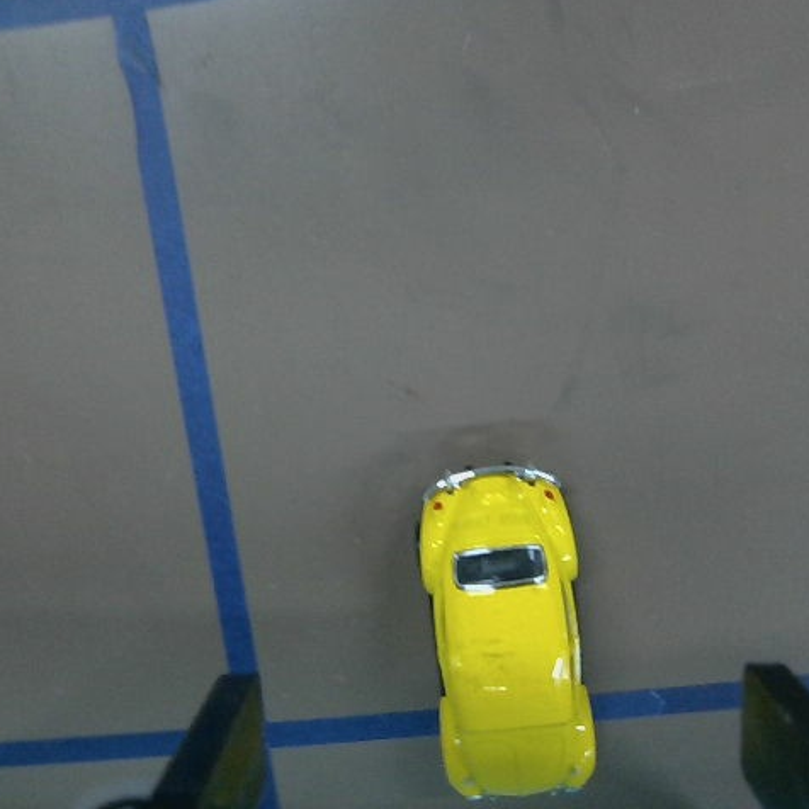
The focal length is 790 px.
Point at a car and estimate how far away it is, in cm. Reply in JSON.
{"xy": [493, 536], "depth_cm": 22.4}
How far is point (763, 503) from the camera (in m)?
0.246
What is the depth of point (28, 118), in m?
0.231
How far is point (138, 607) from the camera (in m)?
0.261
